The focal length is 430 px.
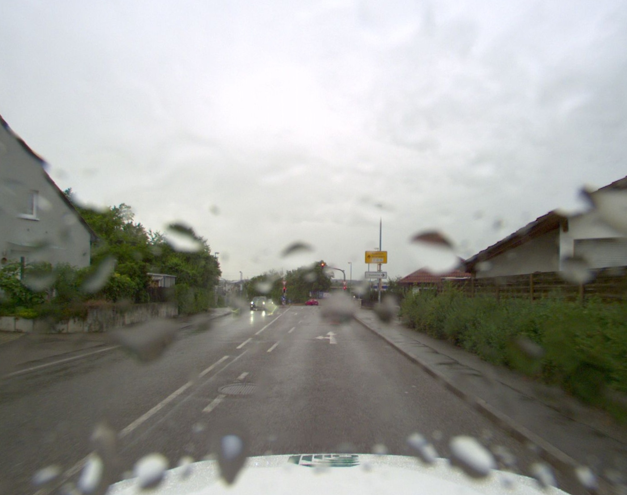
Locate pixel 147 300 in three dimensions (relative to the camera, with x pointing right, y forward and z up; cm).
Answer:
(-791, 2065, -255)

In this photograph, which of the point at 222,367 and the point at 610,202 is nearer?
the point at 222,367

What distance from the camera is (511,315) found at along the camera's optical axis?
8498 mm

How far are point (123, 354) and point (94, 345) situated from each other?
2526 mm

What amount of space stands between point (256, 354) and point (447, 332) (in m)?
5.27

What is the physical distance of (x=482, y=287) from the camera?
42.5ft

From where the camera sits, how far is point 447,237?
30901 millimetres

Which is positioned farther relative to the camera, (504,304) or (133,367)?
(504,304)

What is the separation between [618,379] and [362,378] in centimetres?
380

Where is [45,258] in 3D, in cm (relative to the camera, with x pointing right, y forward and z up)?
(-1210, 1977, -57)

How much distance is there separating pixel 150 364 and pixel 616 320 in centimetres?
845

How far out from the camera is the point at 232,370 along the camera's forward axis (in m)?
8.34

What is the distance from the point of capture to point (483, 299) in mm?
10777

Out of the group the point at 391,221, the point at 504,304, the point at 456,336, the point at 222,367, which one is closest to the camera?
the point at 222,367

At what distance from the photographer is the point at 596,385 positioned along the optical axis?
532 centimetres

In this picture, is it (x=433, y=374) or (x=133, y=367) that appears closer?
(x=433, y=374)

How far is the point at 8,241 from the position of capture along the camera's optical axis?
18.6m

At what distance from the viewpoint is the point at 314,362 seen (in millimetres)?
9275

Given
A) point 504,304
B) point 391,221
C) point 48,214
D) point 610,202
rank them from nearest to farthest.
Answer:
1. point 504,304
2. point 610,202
3. point 48,214
4. point 391,221

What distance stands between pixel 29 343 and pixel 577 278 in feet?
46.2

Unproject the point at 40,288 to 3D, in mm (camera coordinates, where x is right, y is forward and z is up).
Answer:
(-9451, 15051, -1462)

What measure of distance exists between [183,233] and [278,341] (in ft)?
128

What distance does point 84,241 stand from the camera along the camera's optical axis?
21.3 metres
